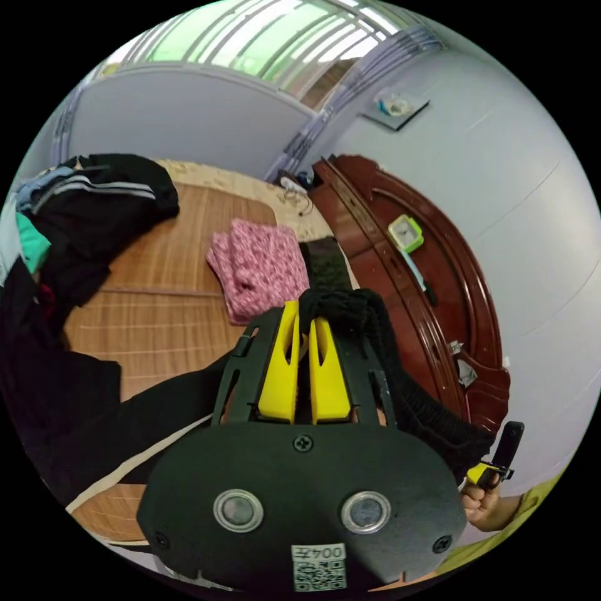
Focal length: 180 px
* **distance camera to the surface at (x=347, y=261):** 102 cm
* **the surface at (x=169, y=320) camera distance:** 41 cm
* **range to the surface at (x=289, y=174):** 142 cm
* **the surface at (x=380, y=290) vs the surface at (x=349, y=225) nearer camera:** The surface at (x=380, y=290)
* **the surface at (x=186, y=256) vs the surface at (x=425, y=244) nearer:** The surface at (x=186, y=256)
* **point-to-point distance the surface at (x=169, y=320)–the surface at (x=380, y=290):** 96 cm
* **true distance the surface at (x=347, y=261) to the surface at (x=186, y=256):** 84 cm
